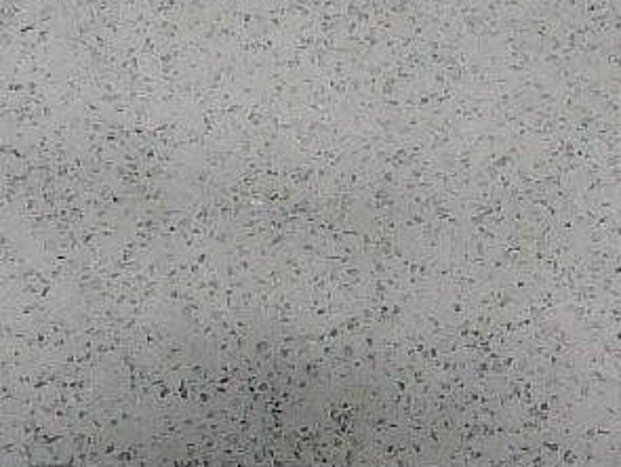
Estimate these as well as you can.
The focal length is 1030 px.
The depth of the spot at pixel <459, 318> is 13 inches.
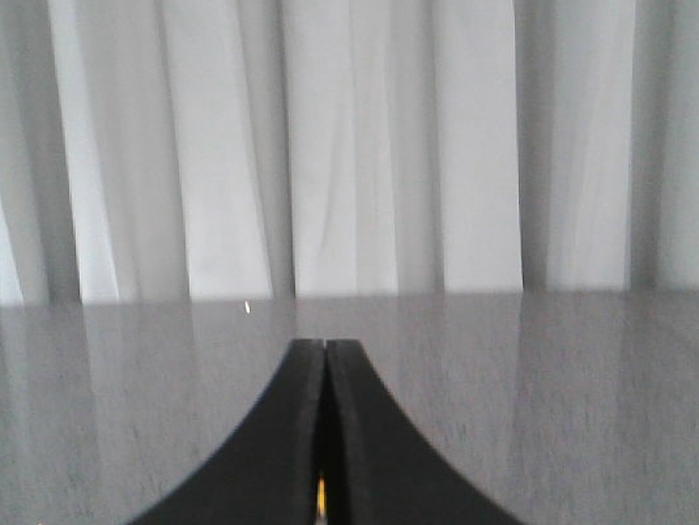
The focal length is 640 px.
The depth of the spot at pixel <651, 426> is 19 inches.
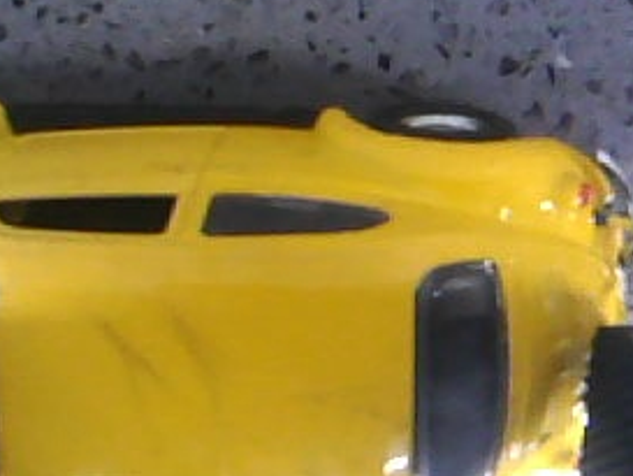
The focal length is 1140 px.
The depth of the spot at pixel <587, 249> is 5 inches.
